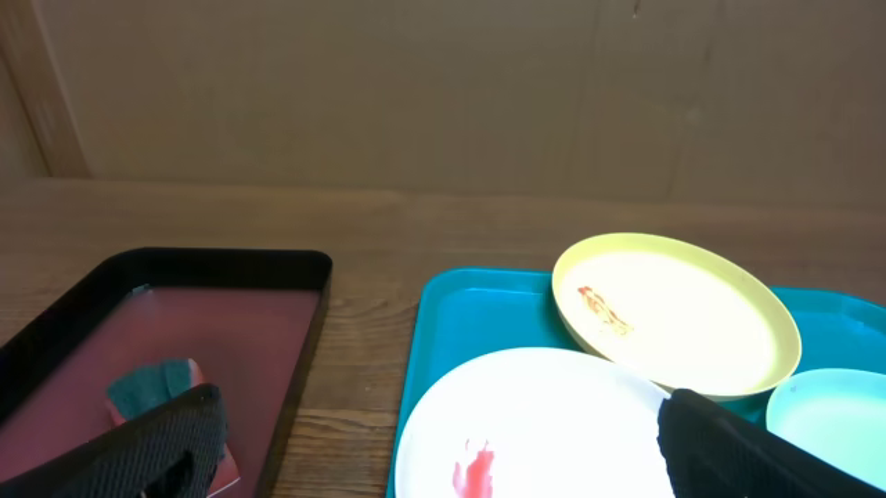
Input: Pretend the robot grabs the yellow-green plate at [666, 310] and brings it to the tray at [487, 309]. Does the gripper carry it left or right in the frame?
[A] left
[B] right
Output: [A] left
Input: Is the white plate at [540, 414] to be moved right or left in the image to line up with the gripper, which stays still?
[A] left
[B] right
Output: [A] left
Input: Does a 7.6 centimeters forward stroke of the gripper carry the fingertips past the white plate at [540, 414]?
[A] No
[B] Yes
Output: [A] No
